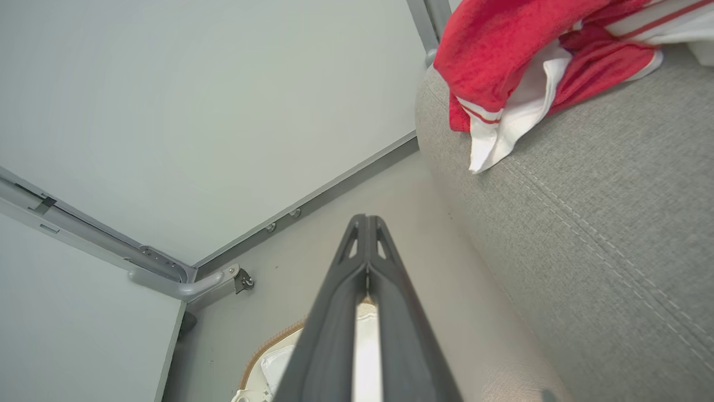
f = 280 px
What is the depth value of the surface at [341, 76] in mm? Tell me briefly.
About 640 millimetres.

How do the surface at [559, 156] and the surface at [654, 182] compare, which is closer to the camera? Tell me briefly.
Closer: the surface at [654, 182]

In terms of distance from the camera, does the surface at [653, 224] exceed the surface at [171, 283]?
no

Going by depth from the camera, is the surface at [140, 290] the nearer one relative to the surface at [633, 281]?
no

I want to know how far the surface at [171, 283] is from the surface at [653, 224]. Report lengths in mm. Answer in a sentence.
That's roughly 1052 millimetres.

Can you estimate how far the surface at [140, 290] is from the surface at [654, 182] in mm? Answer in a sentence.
I get 1044 millimetres.

